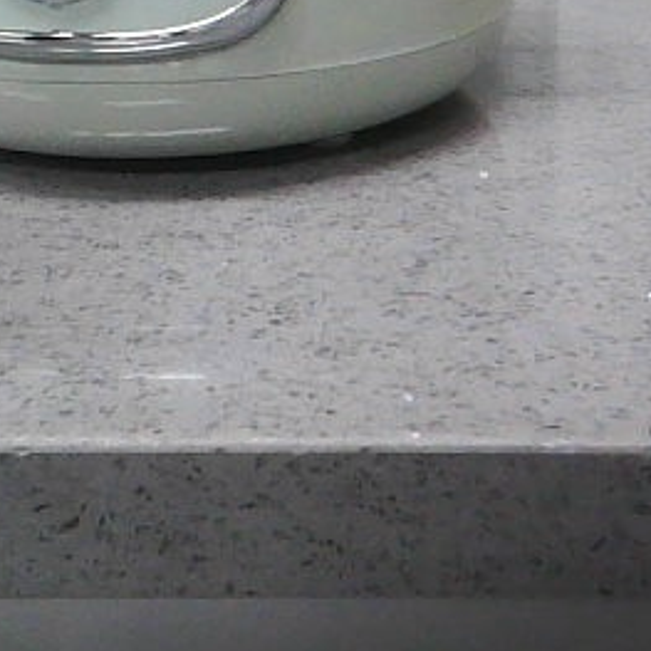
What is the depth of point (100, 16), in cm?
33.4
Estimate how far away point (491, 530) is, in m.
0.26
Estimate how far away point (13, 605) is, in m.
0.29
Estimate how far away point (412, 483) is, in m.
0.25
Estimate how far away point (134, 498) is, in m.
0.26
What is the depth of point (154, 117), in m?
0.35
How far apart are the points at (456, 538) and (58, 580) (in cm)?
8.7
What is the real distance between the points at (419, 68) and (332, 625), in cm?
17.9
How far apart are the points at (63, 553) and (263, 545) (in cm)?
4.3
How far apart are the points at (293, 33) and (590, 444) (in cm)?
16.6
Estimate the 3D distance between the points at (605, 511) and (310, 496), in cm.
6.2
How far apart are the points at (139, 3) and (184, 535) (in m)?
0.15
